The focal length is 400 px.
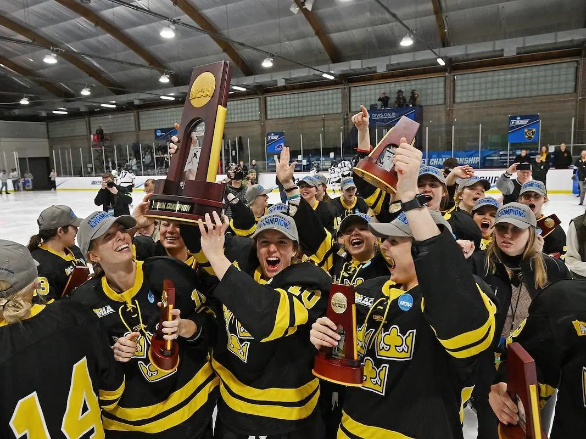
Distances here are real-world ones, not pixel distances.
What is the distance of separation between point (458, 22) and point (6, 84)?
2581 centimetres

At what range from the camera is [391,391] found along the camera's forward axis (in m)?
1.58

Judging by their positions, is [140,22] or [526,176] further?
[140,22]

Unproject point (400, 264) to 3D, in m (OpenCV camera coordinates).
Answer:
(0.43, 0.18, 1.62)

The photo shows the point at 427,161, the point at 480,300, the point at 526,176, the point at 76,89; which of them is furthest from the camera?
the point at 76,89

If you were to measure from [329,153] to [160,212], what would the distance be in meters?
17.6

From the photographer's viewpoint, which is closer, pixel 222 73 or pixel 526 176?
pixel 222 73

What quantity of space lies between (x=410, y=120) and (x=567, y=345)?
111 cm

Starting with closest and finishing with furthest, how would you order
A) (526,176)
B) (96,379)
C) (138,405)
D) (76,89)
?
(96,379)
(138,405)
(526,176)
(76,89)

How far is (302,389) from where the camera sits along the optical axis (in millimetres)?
1870

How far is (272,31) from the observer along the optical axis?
17.0m

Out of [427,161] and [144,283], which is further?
[427,161]

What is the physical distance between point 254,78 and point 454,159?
634 inches

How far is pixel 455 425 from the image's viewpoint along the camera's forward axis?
155 cm

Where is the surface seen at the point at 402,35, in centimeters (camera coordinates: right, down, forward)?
(443, -747, 1646)

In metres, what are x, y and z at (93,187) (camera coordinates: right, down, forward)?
(-11.00, -1.74, 22.14)

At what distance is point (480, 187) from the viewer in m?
3.97

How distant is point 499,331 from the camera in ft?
6.74

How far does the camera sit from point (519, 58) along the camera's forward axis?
16.5 m

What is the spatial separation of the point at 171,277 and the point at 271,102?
20.9 m

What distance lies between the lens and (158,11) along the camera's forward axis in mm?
15957

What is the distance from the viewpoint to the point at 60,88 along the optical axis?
24.6 m

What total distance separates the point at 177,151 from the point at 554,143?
18169 millimetres
